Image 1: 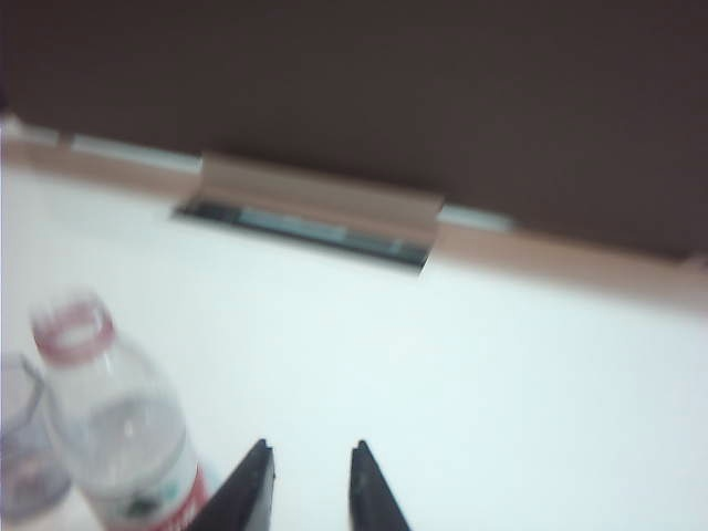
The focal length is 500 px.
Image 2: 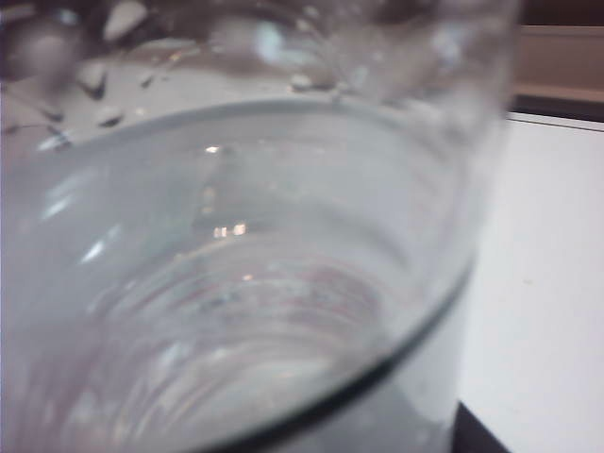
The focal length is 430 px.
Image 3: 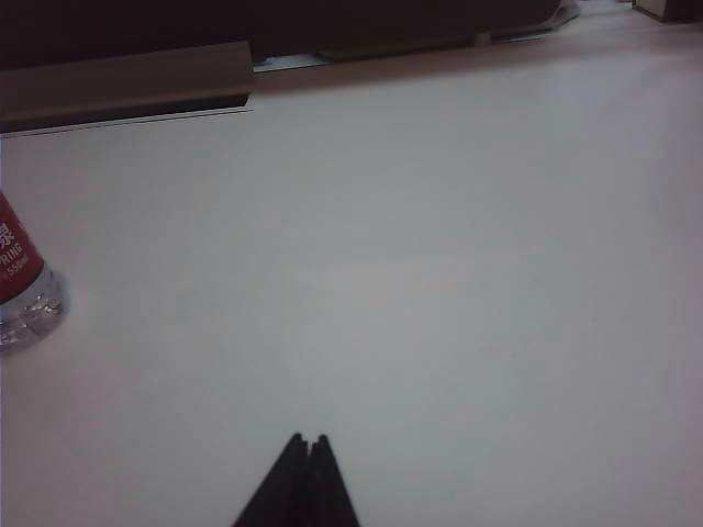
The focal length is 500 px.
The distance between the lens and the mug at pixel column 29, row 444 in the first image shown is 33.8 centimeters.
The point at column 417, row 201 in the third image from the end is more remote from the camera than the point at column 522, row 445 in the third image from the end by 24.5 centimeters.
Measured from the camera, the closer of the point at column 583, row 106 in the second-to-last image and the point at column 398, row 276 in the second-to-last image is the point at column 398, row 276 in the second-to-last image.
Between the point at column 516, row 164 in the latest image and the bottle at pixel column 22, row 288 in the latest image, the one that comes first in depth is the bottle at pixel column 22, row 288 in the latest image.
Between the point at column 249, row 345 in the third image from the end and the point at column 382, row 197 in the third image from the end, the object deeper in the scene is the point at column 382, row 197 in the third image from the end.
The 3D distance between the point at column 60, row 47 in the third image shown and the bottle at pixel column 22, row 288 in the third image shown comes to 51.8 centimeters.
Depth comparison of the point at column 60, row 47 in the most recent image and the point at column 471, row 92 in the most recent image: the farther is the point at column 60, row 47 in the most recent image.
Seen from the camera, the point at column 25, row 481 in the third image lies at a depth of 23.5 centimeters.
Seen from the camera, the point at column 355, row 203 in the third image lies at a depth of 40.9 centimeters.
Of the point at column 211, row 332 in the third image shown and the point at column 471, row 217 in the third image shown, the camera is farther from the point at column 471, row 217 in the third image shown.
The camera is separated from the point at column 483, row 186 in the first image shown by 65.4 centimeters.
